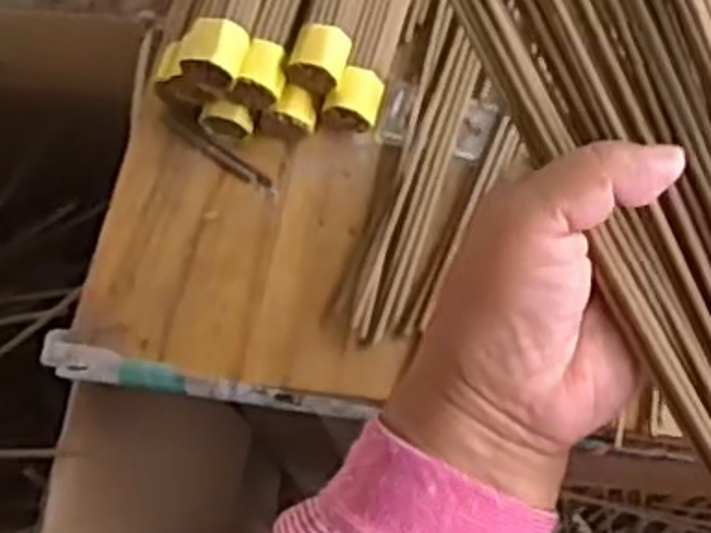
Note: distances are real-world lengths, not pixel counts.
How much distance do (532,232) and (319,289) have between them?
0.581ft

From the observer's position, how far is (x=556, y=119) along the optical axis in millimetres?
323

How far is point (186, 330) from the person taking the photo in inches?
18.36

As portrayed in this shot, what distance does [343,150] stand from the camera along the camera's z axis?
0.486 meters

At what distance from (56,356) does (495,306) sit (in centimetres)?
22.6

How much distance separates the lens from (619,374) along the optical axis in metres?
0.315

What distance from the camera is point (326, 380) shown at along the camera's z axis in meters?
0.452

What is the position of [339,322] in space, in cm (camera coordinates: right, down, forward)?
(-0.5, 2.3, 45.4)

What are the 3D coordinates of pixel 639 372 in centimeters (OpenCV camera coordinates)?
(8.5, 3.2, 31.6)

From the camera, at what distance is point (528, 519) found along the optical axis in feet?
1.048

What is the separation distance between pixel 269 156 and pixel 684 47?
0.718 ft

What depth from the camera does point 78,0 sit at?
1.085 meters

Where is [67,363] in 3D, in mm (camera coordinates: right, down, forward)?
(-113, 39, 464)

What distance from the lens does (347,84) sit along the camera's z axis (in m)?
0.470

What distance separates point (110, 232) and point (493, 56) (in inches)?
8.78

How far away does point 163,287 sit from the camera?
0.476 metres
